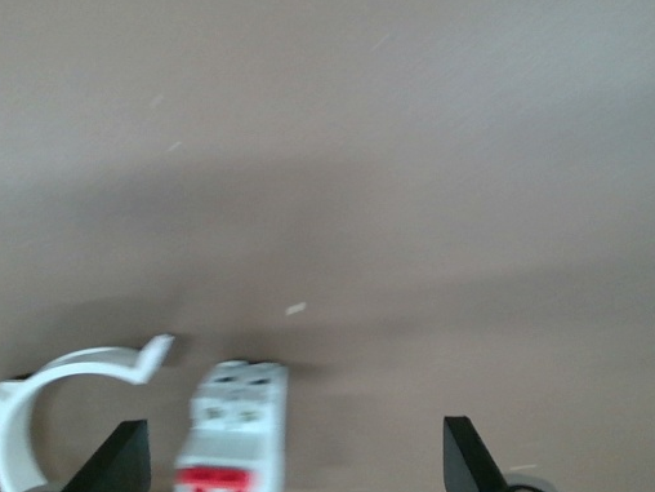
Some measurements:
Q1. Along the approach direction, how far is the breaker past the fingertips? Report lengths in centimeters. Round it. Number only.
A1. 6

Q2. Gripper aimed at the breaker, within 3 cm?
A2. no

